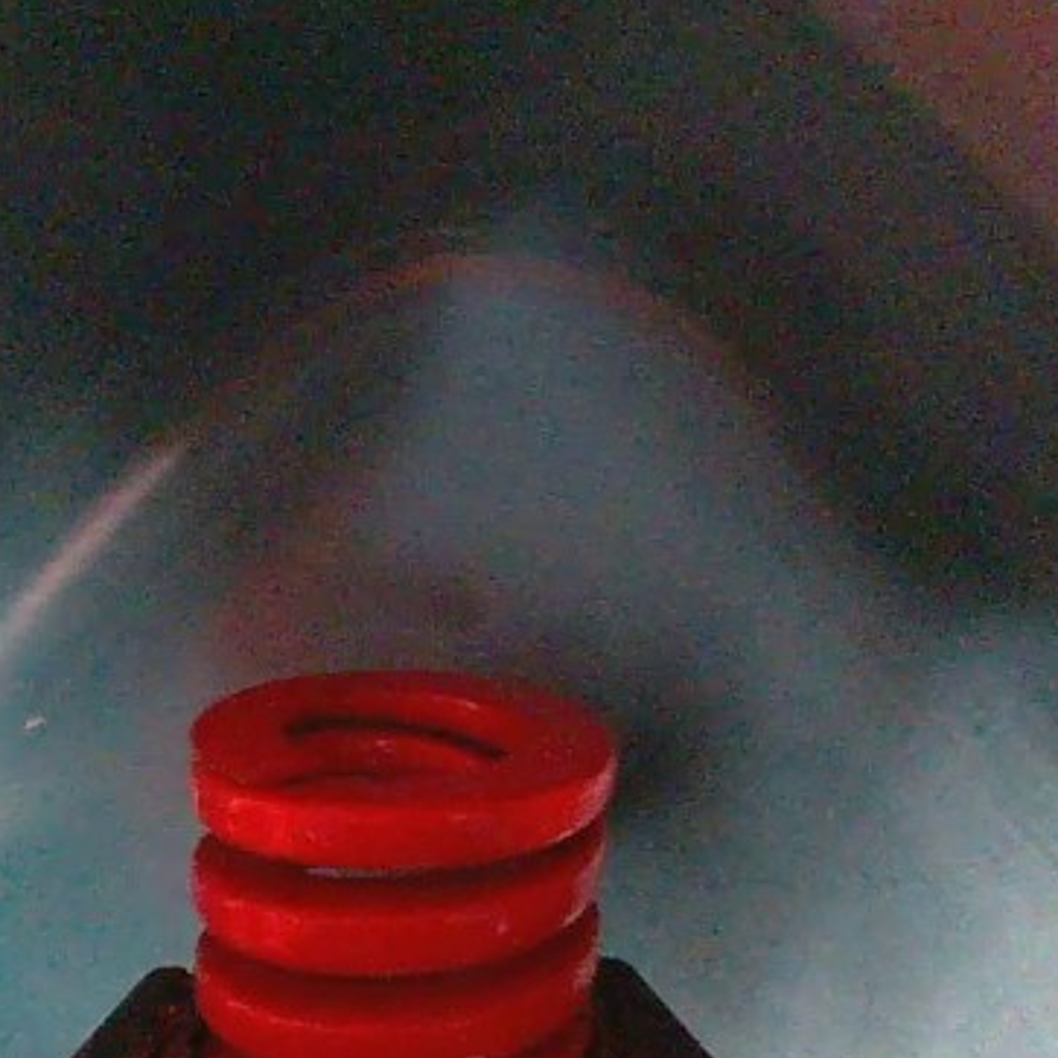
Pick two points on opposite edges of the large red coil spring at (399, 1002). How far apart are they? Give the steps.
True span: about 2.8 cm
Edge pixels: (196, 1002), (587, 1002)
Span in the image = 587 - 196 = 391 px
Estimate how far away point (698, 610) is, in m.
0.104
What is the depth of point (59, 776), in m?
0.133
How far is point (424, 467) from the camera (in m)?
0.112
